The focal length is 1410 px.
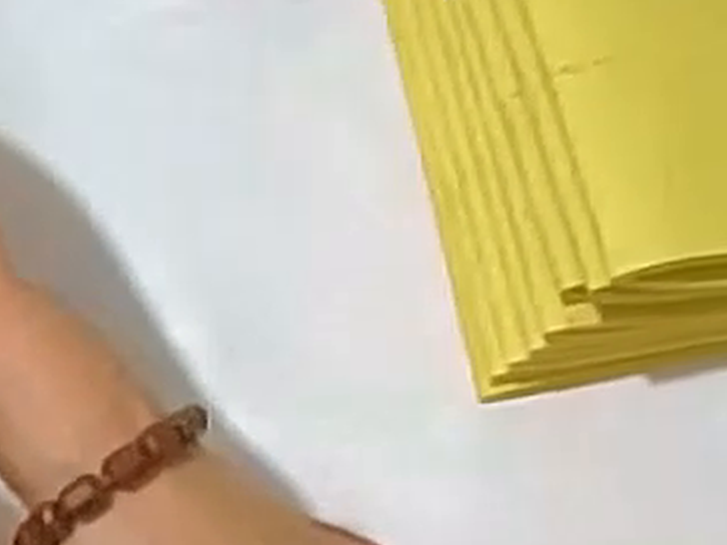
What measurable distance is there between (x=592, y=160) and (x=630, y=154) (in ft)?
0.03

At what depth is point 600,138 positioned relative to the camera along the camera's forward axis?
0.38 metres

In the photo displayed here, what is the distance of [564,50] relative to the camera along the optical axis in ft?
1.30

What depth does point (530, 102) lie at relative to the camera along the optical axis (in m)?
0.41

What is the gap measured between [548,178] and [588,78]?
0.03m

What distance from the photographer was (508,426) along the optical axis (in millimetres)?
457

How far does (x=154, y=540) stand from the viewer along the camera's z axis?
11.13 inches

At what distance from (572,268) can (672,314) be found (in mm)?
45

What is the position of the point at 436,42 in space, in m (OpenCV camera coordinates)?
(0.023, -0.072, 0.451)

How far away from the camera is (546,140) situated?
40.1 centimetres

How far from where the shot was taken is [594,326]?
1.354 ft

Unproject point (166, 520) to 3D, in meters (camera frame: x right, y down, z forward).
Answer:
(-0.040, 0.051, 0.284)

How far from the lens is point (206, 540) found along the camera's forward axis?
0.28 m

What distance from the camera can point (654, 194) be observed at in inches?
14.76

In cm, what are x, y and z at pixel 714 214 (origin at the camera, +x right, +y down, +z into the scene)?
(9.1, -1.5, 37.4)
